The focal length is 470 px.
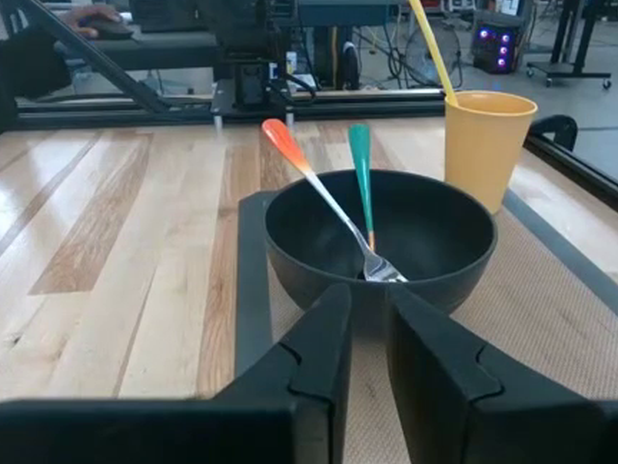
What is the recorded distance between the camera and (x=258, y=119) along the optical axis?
0.689m

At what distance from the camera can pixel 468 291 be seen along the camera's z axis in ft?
0.858

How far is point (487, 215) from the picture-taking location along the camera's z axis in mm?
290

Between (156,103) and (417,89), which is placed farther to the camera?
(417,89)

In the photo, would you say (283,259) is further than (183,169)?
No

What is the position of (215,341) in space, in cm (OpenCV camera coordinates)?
(-6.0, 7.0, 30.1)

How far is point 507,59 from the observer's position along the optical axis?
4.584 meters

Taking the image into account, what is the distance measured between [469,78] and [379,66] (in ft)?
2.945

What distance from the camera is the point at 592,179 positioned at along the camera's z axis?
0.491m

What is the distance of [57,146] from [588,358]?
62.8cm

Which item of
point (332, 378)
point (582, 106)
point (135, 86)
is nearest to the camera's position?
point (332, 378)

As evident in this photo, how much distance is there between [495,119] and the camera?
380 millimetres

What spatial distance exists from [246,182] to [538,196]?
12.36 inches

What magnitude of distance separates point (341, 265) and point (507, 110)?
0.233 m

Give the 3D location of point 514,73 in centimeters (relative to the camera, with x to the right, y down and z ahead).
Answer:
(209.6, -161.2, 461.5)

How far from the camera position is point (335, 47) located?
1.352m

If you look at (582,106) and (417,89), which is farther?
(582,106)

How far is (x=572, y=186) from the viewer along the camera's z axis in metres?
0.501

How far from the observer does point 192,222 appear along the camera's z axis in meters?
0.436

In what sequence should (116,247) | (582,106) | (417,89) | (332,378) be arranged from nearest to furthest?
1. (332,378)
2. (116,247)
3. (417,89)
4. (582,106)

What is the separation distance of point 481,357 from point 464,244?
25.3cm

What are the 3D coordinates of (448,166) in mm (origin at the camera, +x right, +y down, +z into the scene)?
(134, -63, 440)

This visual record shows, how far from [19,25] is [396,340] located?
782 mm
